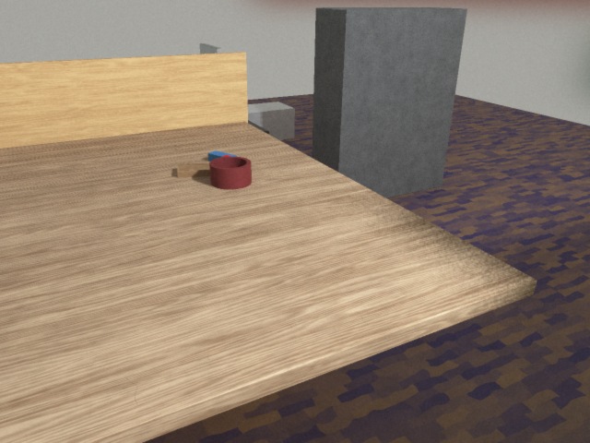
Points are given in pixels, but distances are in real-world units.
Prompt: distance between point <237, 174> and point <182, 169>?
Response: about 19.5 cm

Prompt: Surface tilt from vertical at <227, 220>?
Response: about 90°

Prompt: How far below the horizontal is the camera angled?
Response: about 25°

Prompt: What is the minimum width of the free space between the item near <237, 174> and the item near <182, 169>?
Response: about 0.8 cm

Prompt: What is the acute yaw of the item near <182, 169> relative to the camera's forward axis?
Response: about 80°

